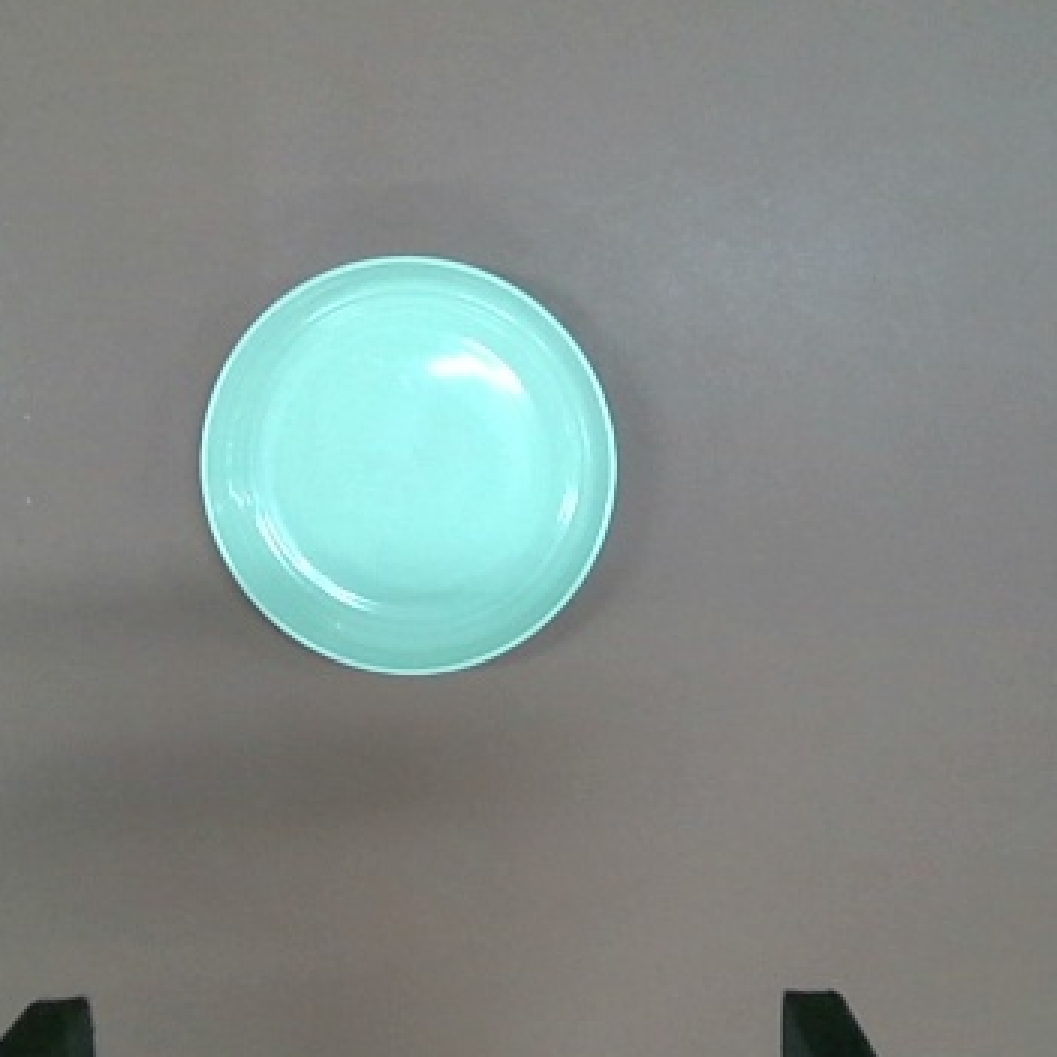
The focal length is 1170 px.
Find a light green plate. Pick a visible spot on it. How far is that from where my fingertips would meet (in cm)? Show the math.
Where the fingertips would meet: at (439, 1016), depth ≈ 16.4 cm
Light green plate: at (405, 435), depth ≈ 57.3 cm
Forward = object depth − fingertip depth = 57.3 − 16.4 = 40.9 cm
Right of the fingertips ≈ -4.4 cm
Down from the fingertips ≈ -13.7 cm
Total distance = √(forward² + right² + down²) = √(40.9² + (-4.4)² + (-13.7)²) = 43.4 cm
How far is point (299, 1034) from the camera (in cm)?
62.7
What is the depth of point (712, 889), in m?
0.608
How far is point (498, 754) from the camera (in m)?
0.600
